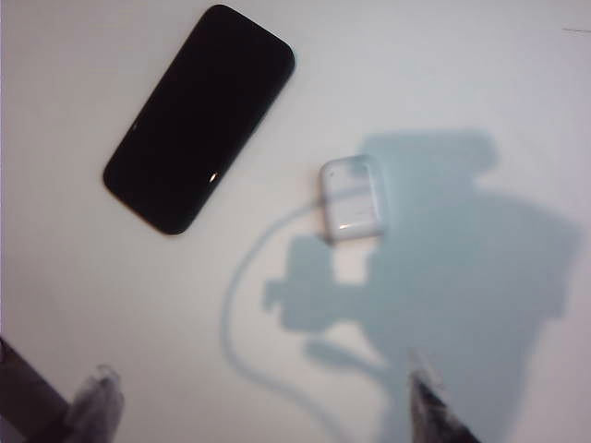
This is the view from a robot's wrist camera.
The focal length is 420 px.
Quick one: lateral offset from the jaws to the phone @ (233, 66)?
46 mm to the left
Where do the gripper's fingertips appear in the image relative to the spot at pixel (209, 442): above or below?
above
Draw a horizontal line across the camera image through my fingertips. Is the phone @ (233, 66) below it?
no
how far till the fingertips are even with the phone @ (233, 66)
roughly 259 mm
